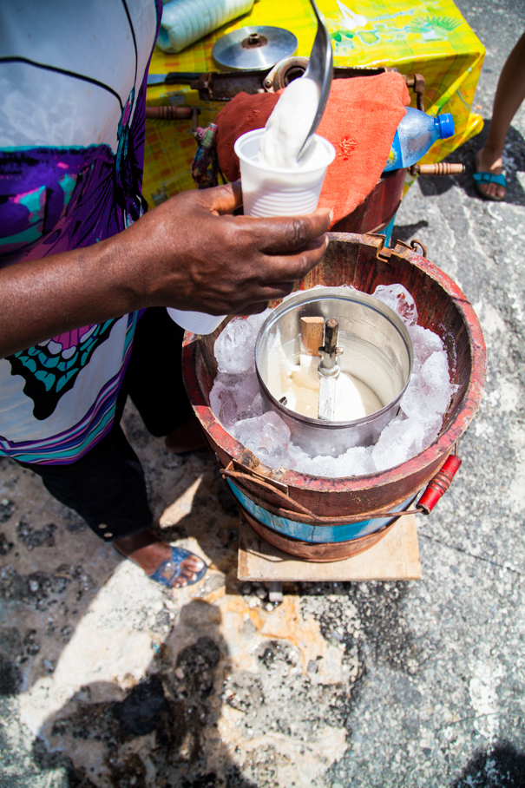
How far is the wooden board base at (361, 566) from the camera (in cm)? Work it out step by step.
Opposite edges: (237, 552), (419, 549)
Real size ≈ 24.3 cm
Size in the image = √((419 − 237)² + (552 − 549)²) = 182 px
Focal length ≈ 640 px
Depth = focal length × real size / size in the image = 640 × 24.3 / 182 = 85.5 cm
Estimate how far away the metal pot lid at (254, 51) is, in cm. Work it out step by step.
Opposite edges: (212, 48), (297, 47)
Real size ≈ 13.7 cm
Size in the image = √((297 − 212)² + (48 − 47)²) = 85 px
Depth = focal length × real size / size in the image = 640 × 13.7 / 85 = 103.2 cm
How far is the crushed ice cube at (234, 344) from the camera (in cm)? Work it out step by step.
Opposite edges: (236, 317), (236, 374)
Real size ≈ 6.9 cm
Size in the image = 374 − 317 = 57 px
Depth = focal length × real size / size in the image = 640 × 6.9 / 57 = 77.5 cm
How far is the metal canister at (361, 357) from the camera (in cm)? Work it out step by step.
Opposite edges: (333, 287), (333, 455)
Real size ≈ 20.1 cm
Size in the image = 455 − 287 = 168 px
Depth = focal length × real size / size in the image = 640 × 20.1 / 168 = 76.6 cm
